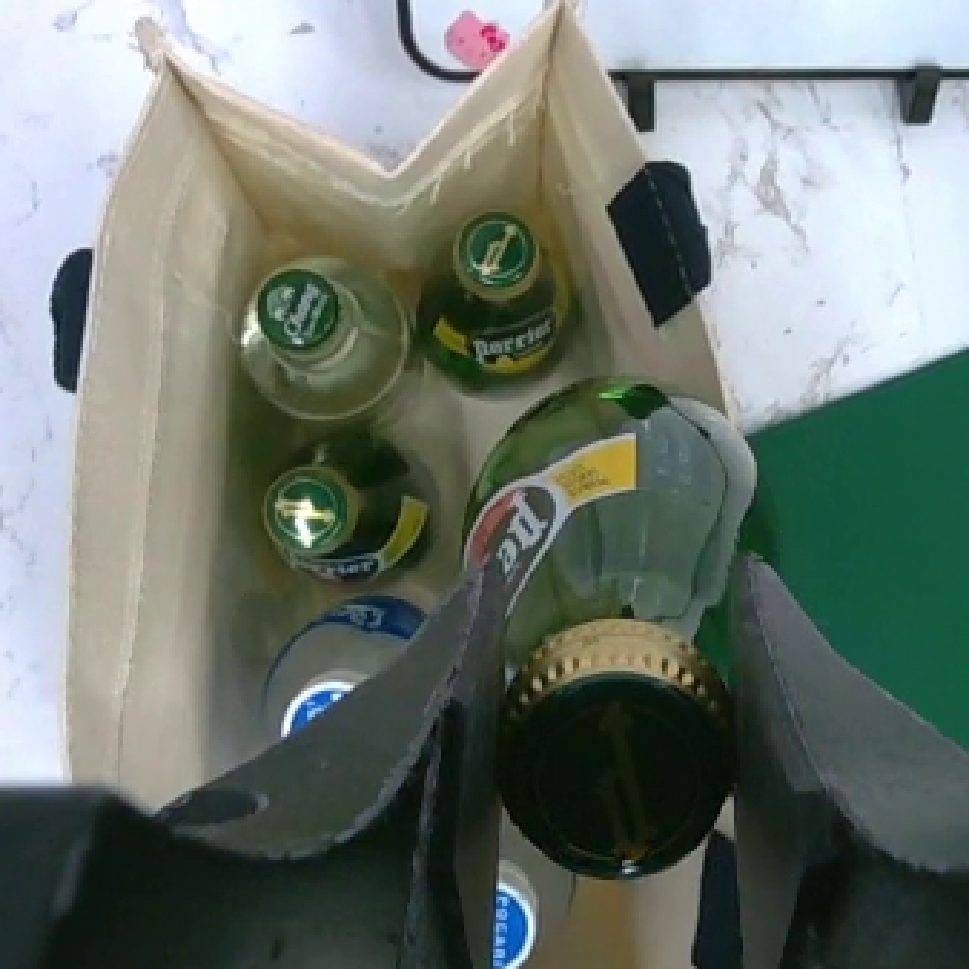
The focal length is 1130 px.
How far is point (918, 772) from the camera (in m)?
0.08
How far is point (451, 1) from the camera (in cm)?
50.6
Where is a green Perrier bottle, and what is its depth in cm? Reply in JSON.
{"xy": [497, 302], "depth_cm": 39.3}
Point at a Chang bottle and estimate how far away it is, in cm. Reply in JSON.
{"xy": [325, 336], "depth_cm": 37.7}
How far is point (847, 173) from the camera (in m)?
0.58
